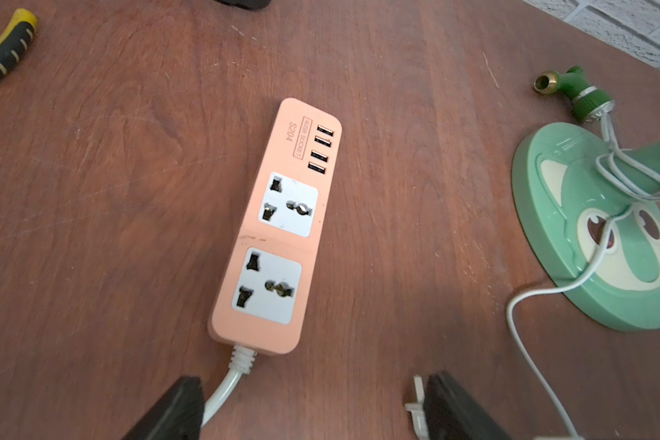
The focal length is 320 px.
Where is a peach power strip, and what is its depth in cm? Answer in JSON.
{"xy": [261, 302], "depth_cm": 17.5}
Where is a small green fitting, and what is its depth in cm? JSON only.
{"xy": [593, 102], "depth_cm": 39.5}
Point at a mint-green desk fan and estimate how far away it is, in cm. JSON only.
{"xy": [580, 180], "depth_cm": 32.4}
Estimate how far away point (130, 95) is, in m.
0.219
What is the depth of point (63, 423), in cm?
15.1
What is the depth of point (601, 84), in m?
0.487
